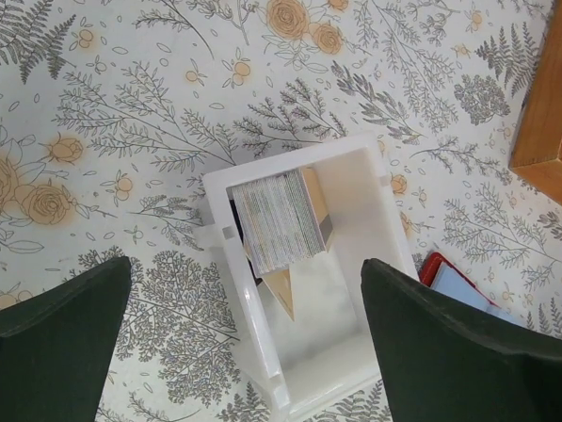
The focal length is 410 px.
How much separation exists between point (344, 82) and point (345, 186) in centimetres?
11.5

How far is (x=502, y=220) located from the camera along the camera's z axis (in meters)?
0.42

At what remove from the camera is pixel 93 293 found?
0.361ft

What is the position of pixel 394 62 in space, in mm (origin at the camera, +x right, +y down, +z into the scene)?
(105, -138, 384)

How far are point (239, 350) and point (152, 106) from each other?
0.626 feet

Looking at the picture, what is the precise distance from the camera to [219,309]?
29.8 cm

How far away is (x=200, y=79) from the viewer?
30.7 centimetres

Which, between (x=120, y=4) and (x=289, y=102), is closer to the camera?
(x=120, y=4)

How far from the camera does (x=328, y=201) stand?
1.051 ft

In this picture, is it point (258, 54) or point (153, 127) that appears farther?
point (258, 54)

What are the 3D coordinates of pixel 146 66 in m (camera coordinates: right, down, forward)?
(-0.099, -0.106, 0.291)

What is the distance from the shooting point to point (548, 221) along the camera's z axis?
1.468 ft

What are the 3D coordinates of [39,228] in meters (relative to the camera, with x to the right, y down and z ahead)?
(-0.159, 0.011, 0.254)

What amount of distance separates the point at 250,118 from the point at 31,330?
0.861 ft

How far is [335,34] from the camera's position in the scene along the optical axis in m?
0.36

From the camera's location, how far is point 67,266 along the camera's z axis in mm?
259

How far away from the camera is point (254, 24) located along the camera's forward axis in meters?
0.33

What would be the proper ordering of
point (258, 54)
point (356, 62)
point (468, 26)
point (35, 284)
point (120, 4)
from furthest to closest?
point (468, 26) > point (356, 62) > point (258, 54) > point (120, 4) > point (35, 284)

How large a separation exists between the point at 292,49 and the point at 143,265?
0.21 metres

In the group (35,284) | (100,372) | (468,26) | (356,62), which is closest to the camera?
(100,372)

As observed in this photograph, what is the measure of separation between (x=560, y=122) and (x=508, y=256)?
137 millimetres

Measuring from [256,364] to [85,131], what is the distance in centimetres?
20.9

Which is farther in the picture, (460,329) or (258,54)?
(258,54)
